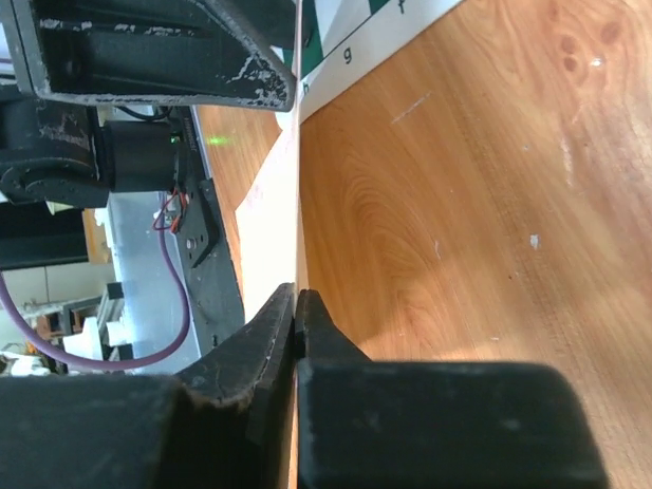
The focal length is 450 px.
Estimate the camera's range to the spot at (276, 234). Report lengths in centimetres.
The camera is 28 cm from the spot at (276, 234).
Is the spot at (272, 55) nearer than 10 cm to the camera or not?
No
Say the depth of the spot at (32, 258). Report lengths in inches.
The spot at (32, 258) sits about 154 in away.
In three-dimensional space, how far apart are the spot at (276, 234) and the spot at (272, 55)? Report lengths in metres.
~0.14 m
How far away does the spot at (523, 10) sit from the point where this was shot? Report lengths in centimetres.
Estimated at 13 cm.
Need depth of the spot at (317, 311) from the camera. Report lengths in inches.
It's roughly 5 in from the lens.
